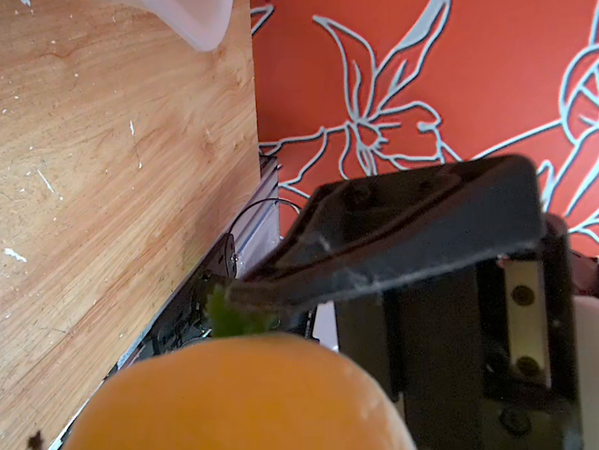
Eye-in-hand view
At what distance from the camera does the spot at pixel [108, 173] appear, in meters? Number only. 0.344
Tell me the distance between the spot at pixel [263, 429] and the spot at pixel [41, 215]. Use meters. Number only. 0.275
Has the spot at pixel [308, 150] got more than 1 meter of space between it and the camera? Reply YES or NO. NO
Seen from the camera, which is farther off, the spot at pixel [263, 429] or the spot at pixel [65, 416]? spot at pixel [65, 416]
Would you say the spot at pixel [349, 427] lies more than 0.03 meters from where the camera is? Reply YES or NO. YES
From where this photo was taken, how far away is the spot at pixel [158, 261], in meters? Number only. 0.436
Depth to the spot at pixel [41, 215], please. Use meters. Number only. 0.280
